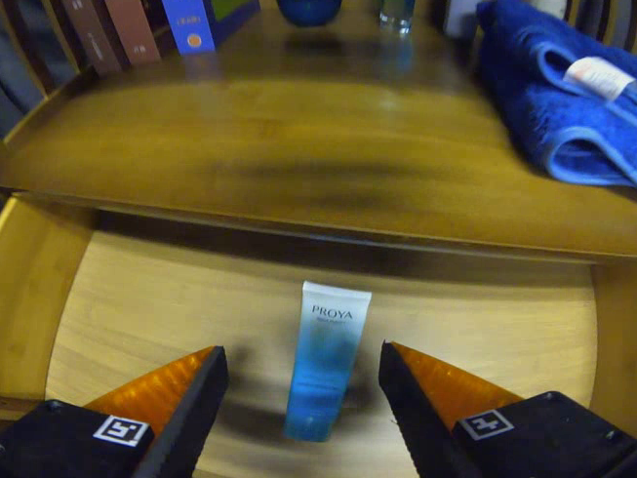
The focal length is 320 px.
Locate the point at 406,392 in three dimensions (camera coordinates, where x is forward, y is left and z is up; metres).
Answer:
(0.106, -0.034, -0.068)

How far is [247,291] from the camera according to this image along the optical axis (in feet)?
0.779

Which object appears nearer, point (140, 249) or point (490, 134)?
point (490, 134)

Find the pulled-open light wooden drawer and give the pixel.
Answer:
(31, 321)

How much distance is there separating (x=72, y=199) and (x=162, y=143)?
0.064 metres

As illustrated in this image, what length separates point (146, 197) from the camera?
133mm

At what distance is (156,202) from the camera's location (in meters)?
0.132

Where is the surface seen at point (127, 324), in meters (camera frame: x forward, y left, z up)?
(0.223, 0.158, -0.084)

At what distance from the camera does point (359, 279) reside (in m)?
0.238

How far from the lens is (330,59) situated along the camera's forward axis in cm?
20.2

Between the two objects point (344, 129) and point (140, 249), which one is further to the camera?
point (140, 249)

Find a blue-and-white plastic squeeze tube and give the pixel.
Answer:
(324, 360)

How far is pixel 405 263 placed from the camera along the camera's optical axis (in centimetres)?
24.2

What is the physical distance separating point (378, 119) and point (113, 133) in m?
0.165

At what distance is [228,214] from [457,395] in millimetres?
118

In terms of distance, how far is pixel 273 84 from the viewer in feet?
0.599

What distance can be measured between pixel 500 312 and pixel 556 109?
0.583 ft

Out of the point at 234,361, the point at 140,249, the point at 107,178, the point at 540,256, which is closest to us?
the point at 540,256

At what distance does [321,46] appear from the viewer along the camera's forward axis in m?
0.216
